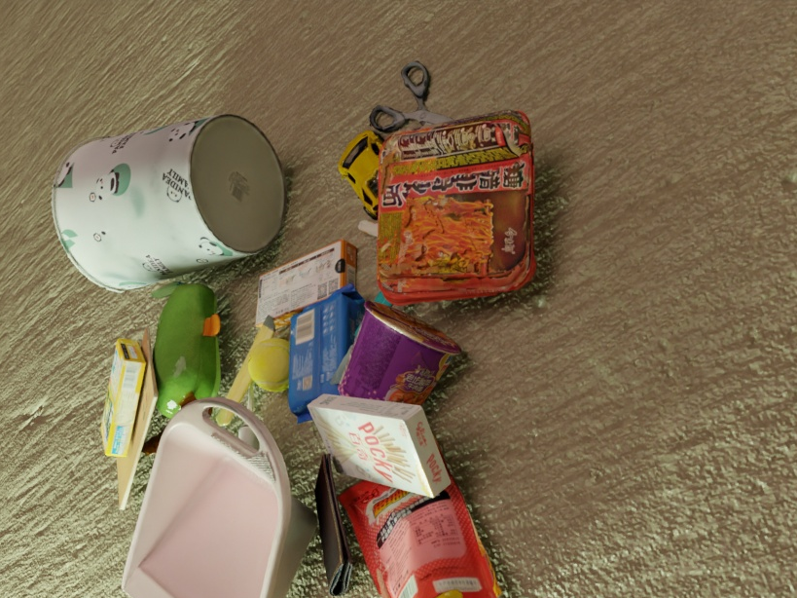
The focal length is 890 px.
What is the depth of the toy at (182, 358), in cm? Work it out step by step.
Edges: (175, 282), (175, 414)
Real size across the line of sight: about 17.6 cm
Size in pixels = 414 - 282 = 132 px
Depth = focal length * real size / size in pixels = 890 * 17.6 / 132 = 118.7 cm
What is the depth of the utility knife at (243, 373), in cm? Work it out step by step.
Edges: (272, 317), (220, 425)
Real size across the line of sight: about 14.9 cm
Size in pixels = sqrt((272 - 220)^2 + (425 - 317)^2) = 120 px
Depth = focal length * real size / size in pixels = 890 * 14.9 / 120 = 110.5 cm
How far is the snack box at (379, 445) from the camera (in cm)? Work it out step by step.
Edges: (310, 403), (449, 483)
Real size across the line of sight: about 15.7 cm
Size in pixels = sqrt((449 - 310)^2 + (483 - 403)^2) = 160 px
Depth = focal length * real size / size in pixels = 890 * 15.7 / 160 = 87.3 cm
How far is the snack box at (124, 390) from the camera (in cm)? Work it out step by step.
Edges: (133, 340), (112, 457)
Real size across the line of sight: about 16.1 cm
Size in pixels = sqrt((133 - 112)^2 + (457 - 340)^2) = 119 px
Depth = focal length * real size / size in pixels = 890 * 16.1 / 119 = 120.4 cm
